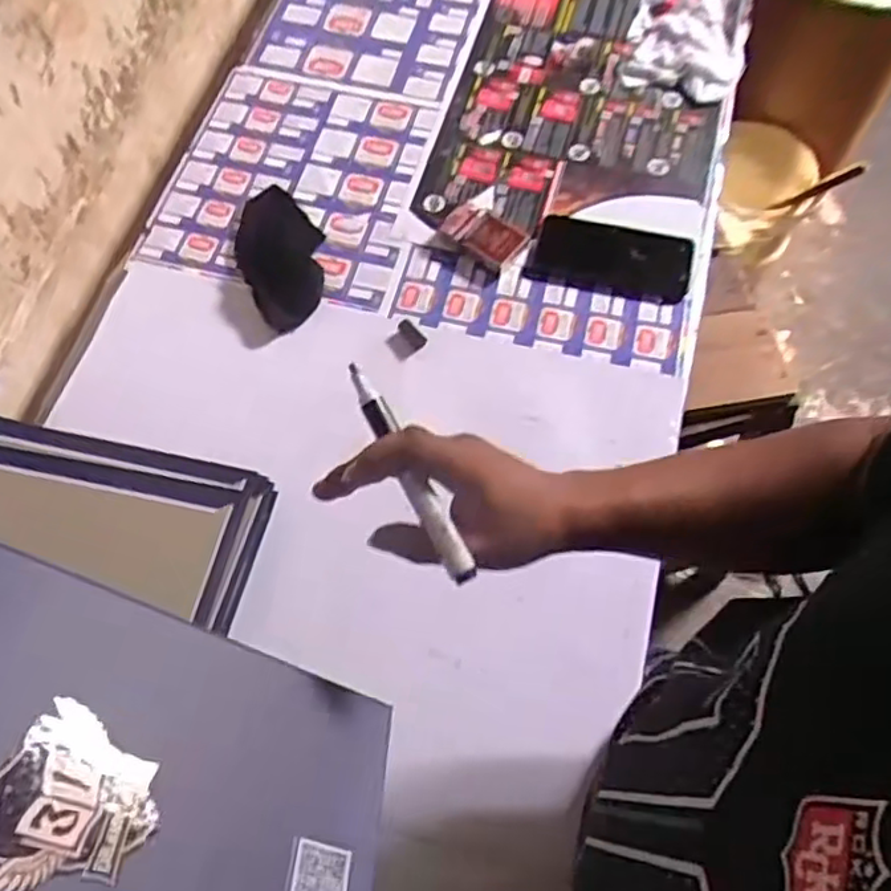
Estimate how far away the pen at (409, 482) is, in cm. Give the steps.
Opposite edges: (351, 363), (467, 581)
Physical span across the line of sight: about 13.8 cm
Span in pixels = sqrt((467 - 351)^2 + (581 - 363)^2) = 247 px
Focal length: about 780 px
Depth = focal length * physical span / span in pixels = 780 * 13.8 / 247 = 43.6 cm
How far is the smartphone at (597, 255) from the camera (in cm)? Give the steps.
Opposite edges: (532, 244), (690, 275)
Physical span across the line of sight: about 17.1 cm
Span in pixels = sqrt((690 - 532)^2 + (275 - 244)^2) = 161 px
Depth = focal length * physical span / span in pixels = 780 * 17.1 / 161 = 82.8 cm
